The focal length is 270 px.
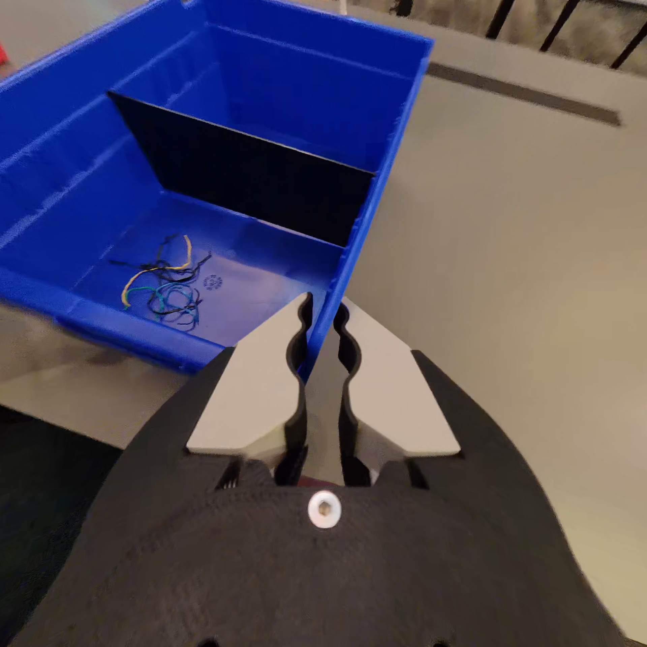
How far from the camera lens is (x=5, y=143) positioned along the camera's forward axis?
0.503 feet

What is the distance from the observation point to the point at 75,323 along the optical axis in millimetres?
136

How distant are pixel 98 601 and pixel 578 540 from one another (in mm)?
245

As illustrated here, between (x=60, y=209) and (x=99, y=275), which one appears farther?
(x=99, y=275)

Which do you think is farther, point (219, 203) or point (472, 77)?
point (472, 77)

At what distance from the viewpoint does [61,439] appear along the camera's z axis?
0.721 feet

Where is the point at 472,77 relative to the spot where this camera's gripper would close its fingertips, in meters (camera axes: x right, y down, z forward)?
(0.228, -0.363, 0.264)

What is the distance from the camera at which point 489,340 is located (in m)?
0.22

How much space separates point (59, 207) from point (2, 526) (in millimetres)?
219

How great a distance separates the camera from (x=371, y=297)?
23.0 centimetres

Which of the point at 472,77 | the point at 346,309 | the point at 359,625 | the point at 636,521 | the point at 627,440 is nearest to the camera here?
the point at 359,625

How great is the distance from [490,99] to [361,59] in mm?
279

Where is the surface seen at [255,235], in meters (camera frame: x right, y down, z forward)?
(-0.060, -0.078, 0.242)

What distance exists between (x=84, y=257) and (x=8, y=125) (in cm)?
8.2

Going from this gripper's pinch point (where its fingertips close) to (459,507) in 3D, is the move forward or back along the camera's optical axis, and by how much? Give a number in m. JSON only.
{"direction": "back", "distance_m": 0.102}

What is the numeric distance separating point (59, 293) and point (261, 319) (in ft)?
0.37

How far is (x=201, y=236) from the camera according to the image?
236 mm

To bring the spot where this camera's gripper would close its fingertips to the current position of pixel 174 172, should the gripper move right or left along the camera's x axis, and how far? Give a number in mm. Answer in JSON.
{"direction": "left", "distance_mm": 126}

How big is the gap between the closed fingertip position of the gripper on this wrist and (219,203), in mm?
158

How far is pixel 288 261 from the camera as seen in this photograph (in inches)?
9.14

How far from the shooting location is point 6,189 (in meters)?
0.16

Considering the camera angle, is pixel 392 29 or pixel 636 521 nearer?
pixel 636 521

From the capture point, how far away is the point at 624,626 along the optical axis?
15.0cm

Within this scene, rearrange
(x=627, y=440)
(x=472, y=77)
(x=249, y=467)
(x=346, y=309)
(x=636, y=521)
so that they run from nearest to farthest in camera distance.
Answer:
(x=249, y=467)
(x=346, y=309)
(x=636, y=521)
(x=627, y=440)
(x=472, y=77)

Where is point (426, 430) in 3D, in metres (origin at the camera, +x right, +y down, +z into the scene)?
(0.026, 0.027, 0.068)

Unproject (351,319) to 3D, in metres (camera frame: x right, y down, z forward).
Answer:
(0.012, -0.002, 0.111)

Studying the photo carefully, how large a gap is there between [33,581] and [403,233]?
384 mm
